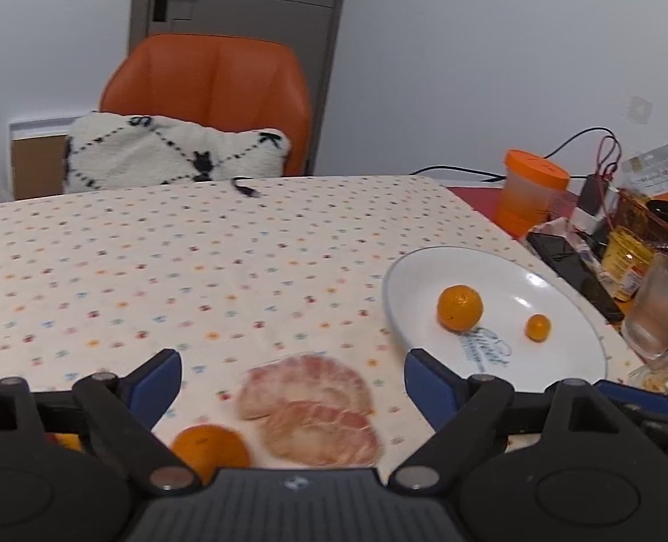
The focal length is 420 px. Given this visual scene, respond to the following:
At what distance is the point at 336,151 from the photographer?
1.80 metres

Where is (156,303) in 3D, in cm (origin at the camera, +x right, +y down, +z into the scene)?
(-13.9, 2.6, 31.0)

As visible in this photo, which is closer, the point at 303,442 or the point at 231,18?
the point at 303,442

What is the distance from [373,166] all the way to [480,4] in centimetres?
76.0

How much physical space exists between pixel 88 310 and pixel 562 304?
421 millimetres

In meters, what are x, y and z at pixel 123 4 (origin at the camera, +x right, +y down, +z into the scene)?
(-0.758, -0.986, 1.171)

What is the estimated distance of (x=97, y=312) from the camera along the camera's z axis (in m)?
0.28

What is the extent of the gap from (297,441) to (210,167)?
700mm

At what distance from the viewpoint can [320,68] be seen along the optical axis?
67.69 inches

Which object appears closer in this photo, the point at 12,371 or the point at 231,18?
the point at 12,371

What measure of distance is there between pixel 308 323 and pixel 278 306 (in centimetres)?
3.0

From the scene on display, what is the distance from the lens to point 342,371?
27.0 centimetres

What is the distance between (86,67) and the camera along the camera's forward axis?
48.70 inches

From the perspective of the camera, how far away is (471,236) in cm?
52.5

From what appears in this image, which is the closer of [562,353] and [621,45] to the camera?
[562,353]

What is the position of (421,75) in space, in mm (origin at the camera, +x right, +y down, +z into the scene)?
(307, -653, 1287)

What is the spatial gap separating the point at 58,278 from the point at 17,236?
3.87 inches

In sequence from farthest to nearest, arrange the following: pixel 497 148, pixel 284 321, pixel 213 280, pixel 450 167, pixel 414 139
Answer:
pixel 414 139 → pixel 450 167 → pixel 497 148 → pixel 213 280 → pixel 284 321

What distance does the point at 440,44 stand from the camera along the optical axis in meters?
1.18

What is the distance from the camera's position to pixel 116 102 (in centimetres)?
76.1

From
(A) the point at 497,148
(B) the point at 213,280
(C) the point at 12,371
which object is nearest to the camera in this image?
(C) the point at 12,371

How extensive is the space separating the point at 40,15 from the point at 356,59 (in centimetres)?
127.1

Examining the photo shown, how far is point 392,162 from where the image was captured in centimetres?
150.0
